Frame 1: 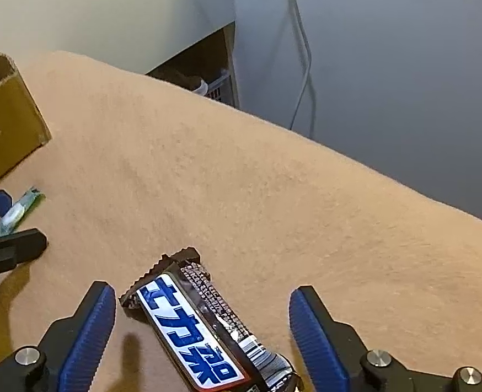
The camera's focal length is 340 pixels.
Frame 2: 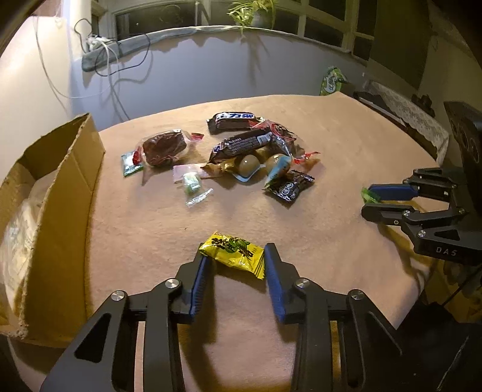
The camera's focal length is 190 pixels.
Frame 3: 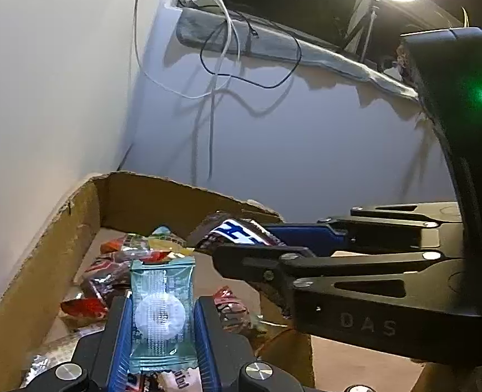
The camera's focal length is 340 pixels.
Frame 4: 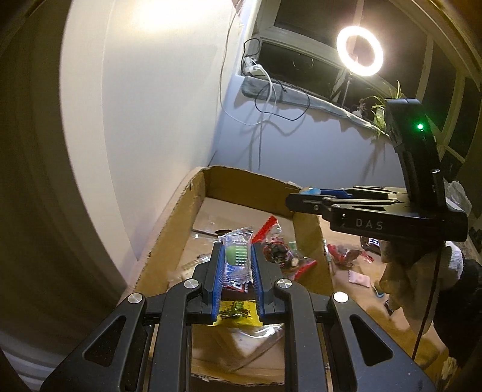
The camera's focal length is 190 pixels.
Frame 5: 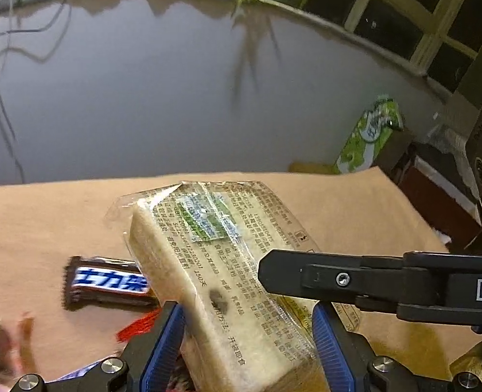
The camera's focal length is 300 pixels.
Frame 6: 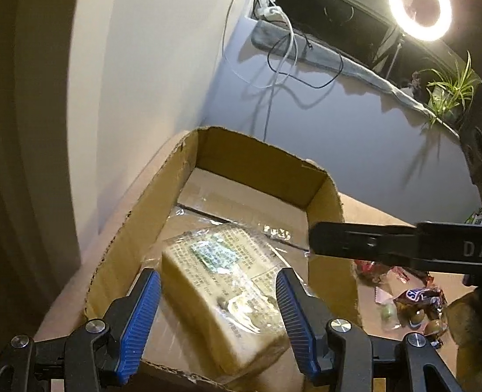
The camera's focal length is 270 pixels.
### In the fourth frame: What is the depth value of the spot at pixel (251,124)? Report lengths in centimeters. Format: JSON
{"value_cm": 68.5}

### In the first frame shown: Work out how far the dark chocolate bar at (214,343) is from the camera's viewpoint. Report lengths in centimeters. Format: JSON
{"value_cm": 11.3}

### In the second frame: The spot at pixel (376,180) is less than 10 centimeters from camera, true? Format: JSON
{"value": false}

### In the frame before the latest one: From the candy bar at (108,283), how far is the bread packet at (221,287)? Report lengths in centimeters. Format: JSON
{"value_cm": 10.9}

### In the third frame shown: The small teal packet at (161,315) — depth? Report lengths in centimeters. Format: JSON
{"value_cm": 11.5}

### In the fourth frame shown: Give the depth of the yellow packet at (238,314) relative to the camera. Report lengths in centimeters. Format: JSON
{"value_cm": 13.0}

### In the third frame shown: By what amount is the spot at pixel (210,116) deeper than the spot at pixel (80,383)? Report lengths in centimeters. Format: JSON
{"value_cm": 67.8}

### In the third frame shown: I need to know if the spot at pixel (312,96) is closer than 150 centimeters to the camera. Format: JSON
{"value": true}

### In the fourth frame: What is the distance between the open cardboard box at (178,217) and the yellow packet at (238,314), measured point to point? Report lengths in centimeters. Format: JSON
{"value_cm": 12.2}

